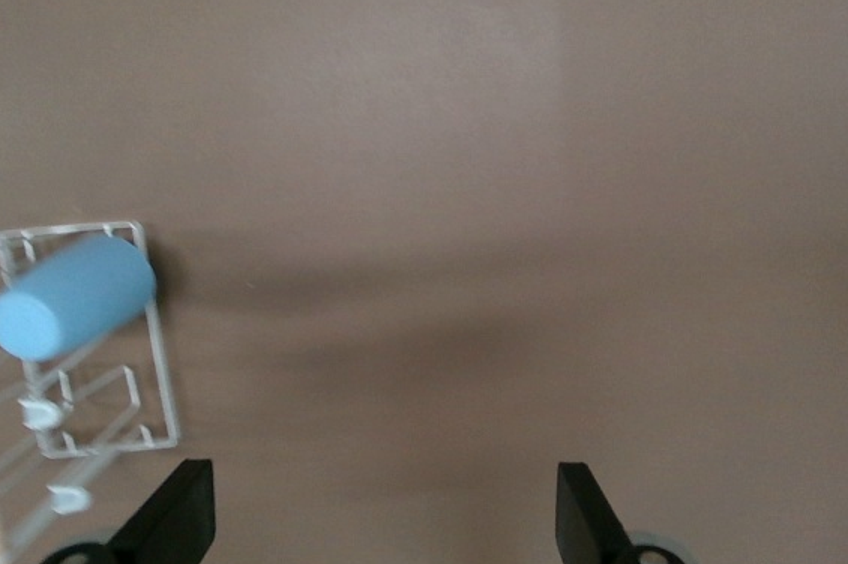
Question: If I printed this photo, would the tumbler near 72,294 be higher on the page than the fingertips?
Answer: yes

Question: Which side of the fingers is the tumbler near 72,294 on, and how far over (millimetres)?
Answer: left: 250 mm

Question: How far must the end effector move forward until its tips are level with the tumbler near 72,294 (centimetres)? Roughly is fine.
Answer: around 26 cm

